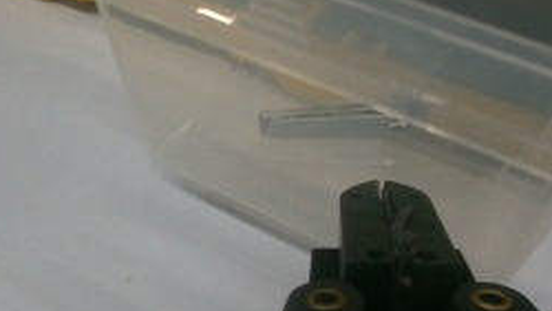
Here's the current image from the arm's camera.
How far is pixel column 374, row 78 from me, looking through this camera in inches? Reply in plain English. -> Judging by eye, pixel column 374, row 78 is 3.2 in from the camera.
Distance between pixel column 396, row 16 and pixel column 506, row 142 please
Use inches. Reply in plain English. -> A string stretched from pixel column 396, row 16 to pixel column 506, row 142 would measure 1.1 in.
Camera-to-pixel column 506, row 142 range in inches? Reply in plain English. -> Pixel column 506, row 142 appears at a camera distance of 3.0 in.
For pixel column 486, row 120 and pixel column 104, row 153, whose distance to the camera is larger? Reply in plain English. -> Out of pixel column 486, row 120 and pixel column 104, row 153, the one further from the camera is pixel column 104, row 153.
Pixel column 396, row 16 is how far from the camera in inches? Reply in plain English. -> The distance between the lens and pixel column 396, row 16 is 2.9 in.
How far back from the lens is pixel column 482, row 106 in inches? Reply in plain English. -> From the lens, pixel column 482, row 106 is about 2.9 in away.
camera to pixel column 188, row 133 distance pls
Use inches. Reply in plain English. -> From the lens, pixel column 188, row 133 is about 6.1 in away.
